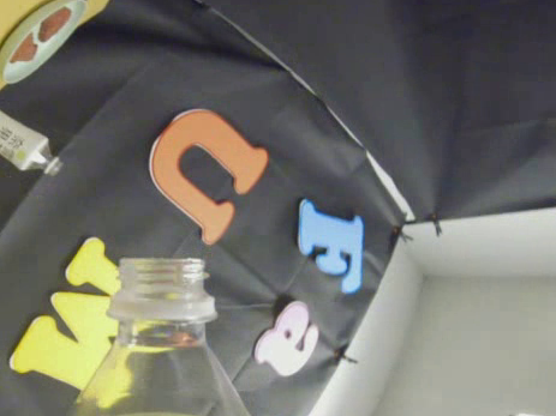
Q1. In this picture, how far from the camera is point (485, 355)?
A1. approximately 142.5 cm

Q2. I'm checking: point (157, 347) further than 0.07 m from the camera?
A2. yes

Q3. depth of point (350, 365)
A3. approximately 139.1 cm

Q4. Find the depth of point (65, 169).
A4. approximately 70.4 cm

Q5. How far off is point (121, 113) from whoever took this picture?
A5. approximately 80.0 cm

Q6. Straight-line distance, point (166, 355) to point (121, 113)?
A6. approximately 82.2 cm

